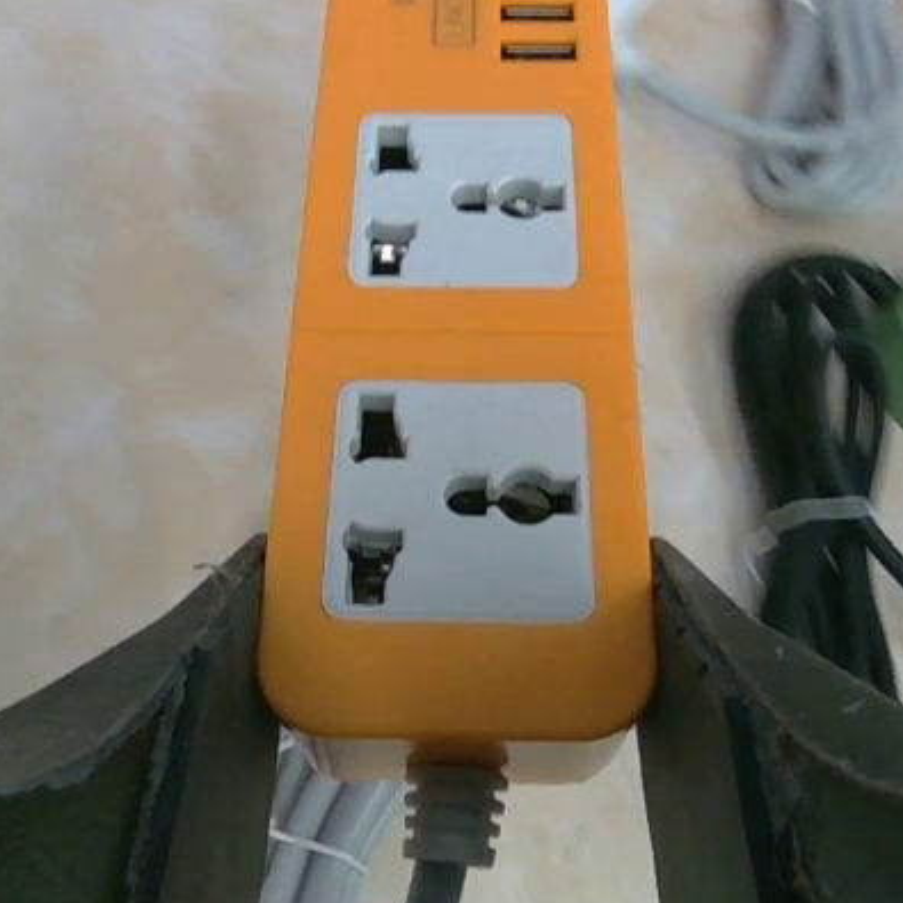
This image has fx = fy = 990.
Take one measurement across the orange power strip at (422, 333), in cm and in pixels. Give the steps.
Real size ≈ 4.8 cm
Edge pixels: (293, 333), (632, 333)
Apparent size = 632 − 293 = 339 px
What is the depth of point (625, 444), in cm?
13.2
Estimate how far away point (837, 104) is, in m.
0.35
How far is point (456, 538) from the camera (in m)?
0.12
